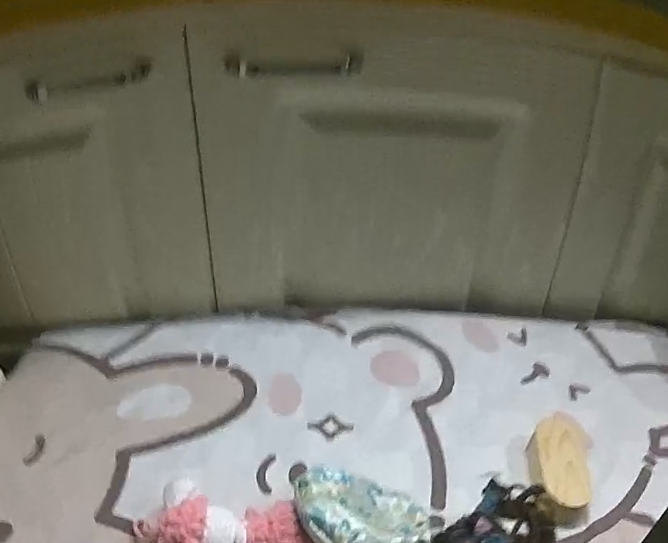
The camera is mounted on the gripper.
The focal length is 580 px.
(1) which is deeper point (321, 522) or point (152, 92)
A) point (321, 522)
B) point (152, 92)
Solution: B) point (152, 92)
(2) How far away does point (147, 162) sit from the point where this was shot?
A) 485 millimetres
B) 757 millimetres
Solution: A) 485 millimetres
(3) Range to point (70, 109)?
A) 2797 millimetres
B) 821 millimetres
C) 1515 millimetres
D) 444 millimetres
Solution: D) 444 millimetres
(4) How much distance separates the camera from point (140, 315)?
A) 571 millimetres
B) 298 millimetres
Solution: A) 571 millimetres
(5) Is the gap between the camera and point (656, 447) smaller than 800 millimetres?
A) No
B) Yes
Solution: B) Yes
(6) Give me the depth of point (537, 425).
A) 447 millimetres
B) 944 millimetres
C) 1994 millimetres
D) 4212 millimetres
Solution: A) 447 millimetres
